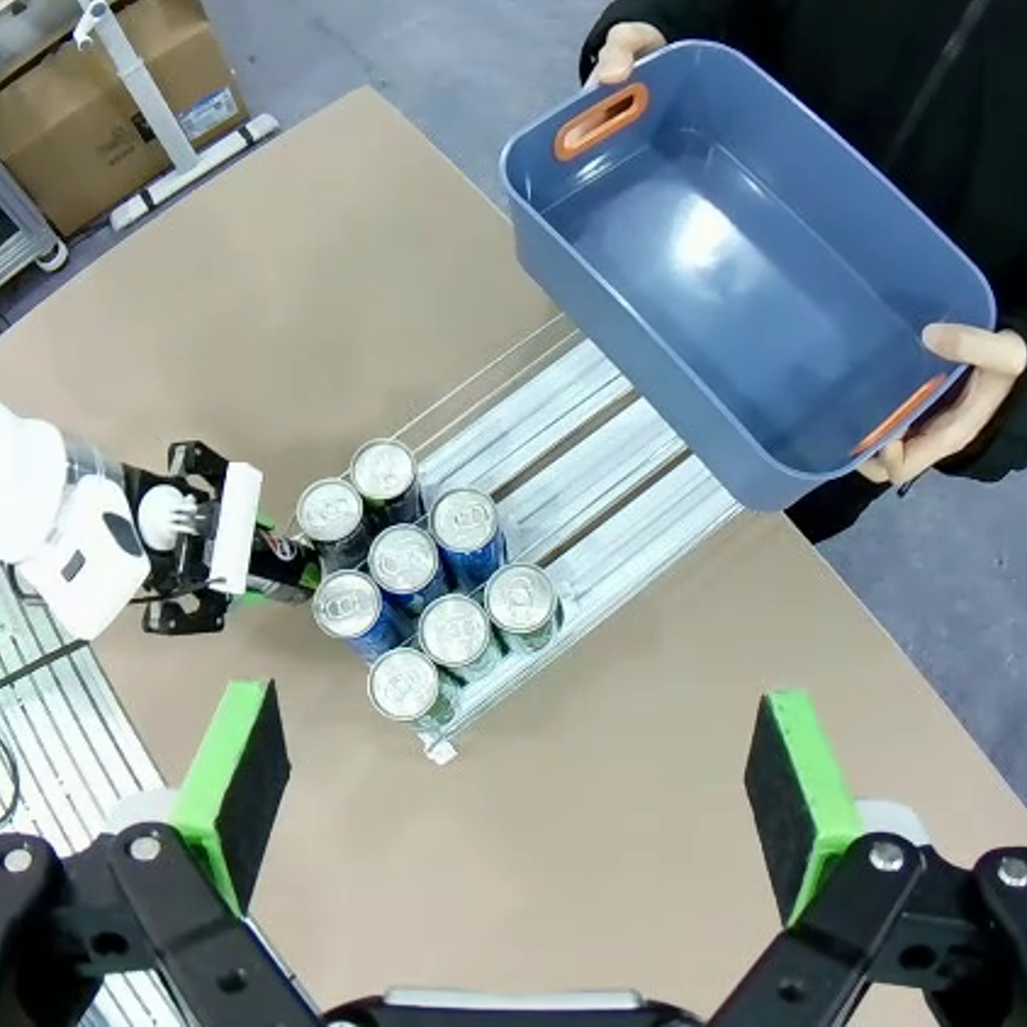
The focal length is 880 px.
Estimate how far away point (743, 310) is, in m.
0.579
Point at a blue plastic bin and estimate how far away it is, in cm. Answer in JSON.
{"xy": [760, 283], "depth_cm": 58.4}
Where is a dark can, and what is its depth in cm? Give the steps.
Location: (463, 522)
Edges: (438, 549), (497, 527)
Size in the image = sqrt((497 - 438)^2 + (549 - 527)^2) = 63 px
True size: about 4.6 cm
Distance = focal length * true size / size in the image = 880 * 4.6 / 63 = 64.3 cm
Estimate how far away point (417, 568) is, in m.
0.635
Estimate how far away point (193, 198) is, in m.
0.956
